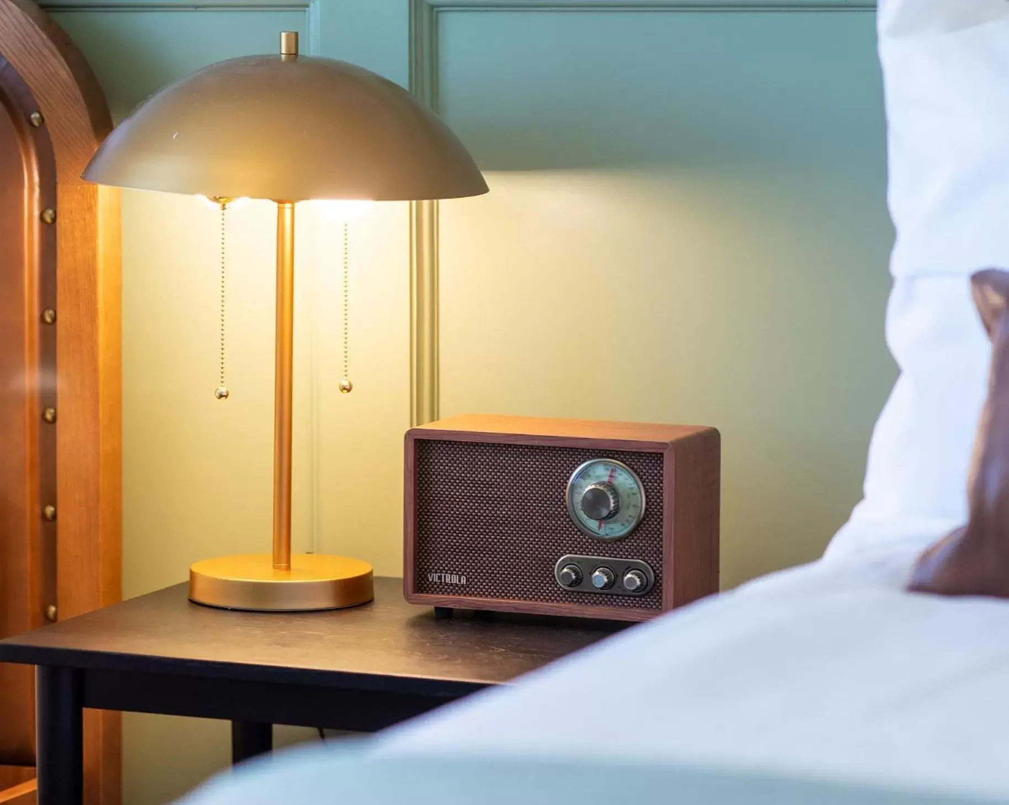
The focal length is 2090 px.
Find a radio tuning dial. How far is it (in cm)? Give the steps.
Position in the image: (606, 498)
Edges: (585, 462), (625, 536)
Size in the image = sqrt((625 - 585)^2 + (536 - 462)^2) = 84 px
Actual size ≈ 6.6 cm
Depth = focal length * actual size / size in the image = 2090 * 6.6 / 84 = 164.2 cm
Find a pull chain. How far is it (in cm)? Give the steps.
Position in the image: (223, 262)
Edges: (221, 397), (223, 198)
Size in the image = sqrt((223 - 221)^2 + (397 - 198)^2) = 199 px
Actual size ≈ 17.5 cm
Depth = focal length * actual size / size in the image = 2090 * 17.5 / 199 = 183.8 cm
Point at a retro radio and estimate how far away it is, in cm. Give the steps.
Position in the image: (561, 515)
Edges: (407, 513), (716, 519)
Size in the image = sqrt((716 - 407)^2 + (519 - 513)^2) = 309 px
Actual size ≈ 24.7 cm
Depth = focal length * actual size / size in the image = 2090 * 24.7 / 309 = 167.1 cm
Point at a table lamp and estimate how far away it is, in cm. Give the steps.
Position in the image: (285, 164)
Edges: (280, 608), (289, 31)
Size in the image = sqrt((289 - 280)^2 + (608 - 31)^2) = 577 px
Actual size ≈ 45.8 cm
Depth = focal length * actual size / size in the image = 2090 * 45.8 / 577 = 165.9 cm
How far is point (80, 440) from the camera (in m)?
1.95
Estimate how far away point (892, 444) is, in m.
1.49
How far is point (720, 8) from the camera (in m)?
1.85
